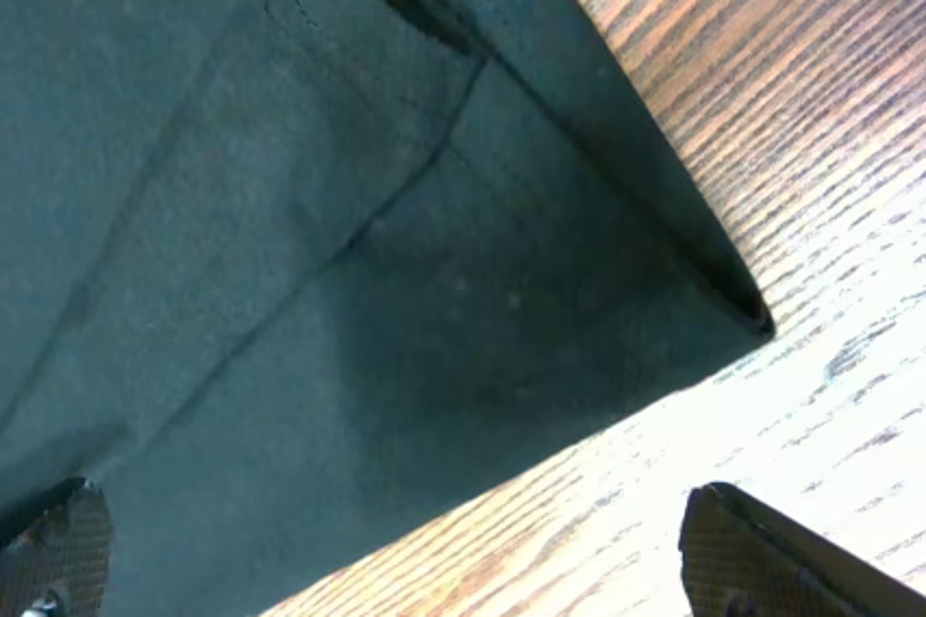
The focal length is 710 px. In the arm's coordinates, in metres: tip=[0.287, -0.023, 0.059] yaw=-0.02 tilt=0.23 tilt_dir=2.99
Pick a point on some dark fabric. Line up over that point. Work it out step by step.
Dark fabric: pixel (194, 237)
Where the gripper would land: (465, 301)
Offset right in the image ≈ -0.066 m
Offset up in the image ≈ 0.009 m
Image right, in the arm's axes = (cos(yaw), sin(yaw)) = (cos(-0.02), sin(-0.02)) = (1.000, -0.020)
Image up, in the arm's axes = (-sin(yaw), cos(yaw)) = (0.020, 1.000)
Move = offset right * image right + offset up * image up = -0.066 * (1.000, -0.020) + 0.009 * (0.020, 1.000) = (-0.066, 0.010) m
New position = tip + move = (0.287, -0.023) + (-0.066, 0.010) = (0.221, -0.013) m
Distance to move = sqrt((-0.066)^2 + 0.010^2) = 0.067 m
Already lined up (within 0.02 m)? 0.067 >= 0.02, so no
